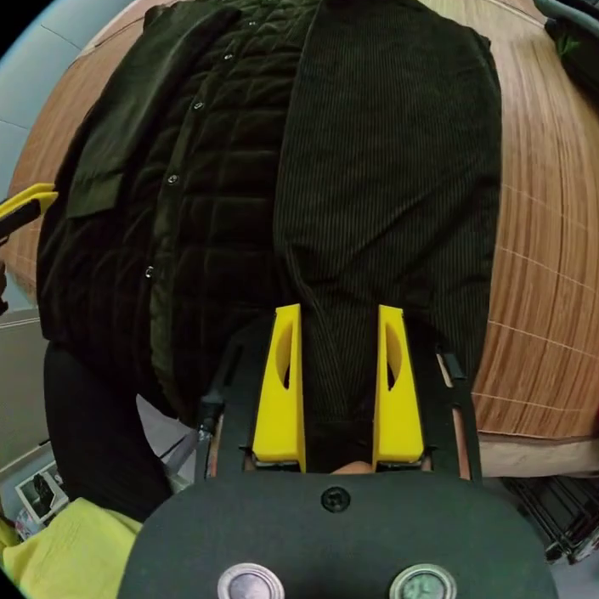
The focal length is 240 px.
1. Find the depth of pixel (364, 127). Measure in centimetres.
roughly 15.7cm
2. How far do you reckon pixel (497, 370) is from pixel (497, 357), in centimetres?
roughly 1.2cm
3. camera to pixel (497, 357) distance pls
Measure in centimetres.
roughly 15.1cm
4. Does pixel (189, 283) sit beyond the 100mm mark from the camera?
yes
